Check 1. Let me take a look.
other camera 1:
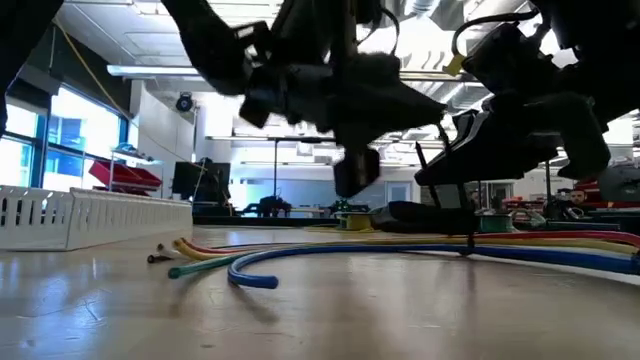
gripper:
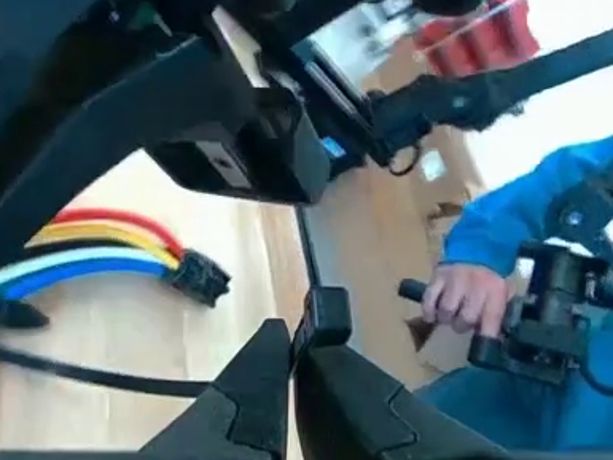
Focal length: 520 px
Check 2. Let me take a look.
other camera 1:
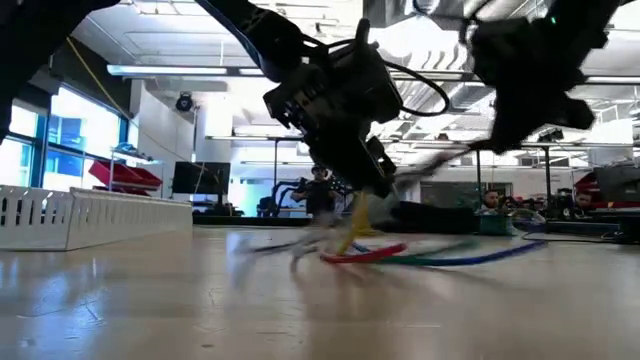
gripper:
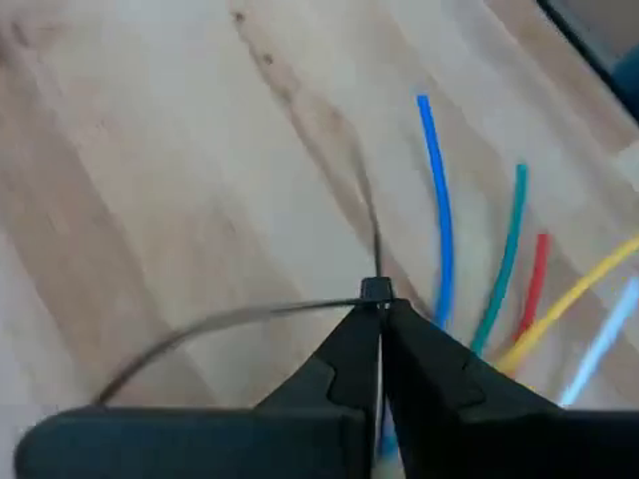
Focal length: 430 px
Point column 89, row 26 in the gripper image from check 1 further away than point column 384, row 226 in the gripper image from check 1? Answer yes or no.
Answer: No
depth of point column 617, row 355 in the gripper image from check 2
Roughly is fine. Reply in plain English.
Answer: 20 cm from the camera.
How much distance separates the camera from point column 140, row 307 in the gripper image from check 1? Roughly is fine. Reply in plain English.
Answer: It's roughly 21 cm from the lens.
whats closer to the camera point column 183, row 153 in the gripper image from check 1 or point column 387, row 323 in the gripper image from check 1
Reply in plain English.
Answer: Going with point column 183, row 153 in the gripper image from check 1.
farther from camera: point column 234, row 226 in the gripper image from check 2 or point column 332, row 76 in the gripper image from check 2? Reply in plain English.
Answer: Point column 332, row 76 in the gripper image from check 2 is deeper.
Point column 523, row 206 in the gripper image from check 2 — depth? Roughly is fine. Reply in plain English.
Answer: 22 cm, roughly.
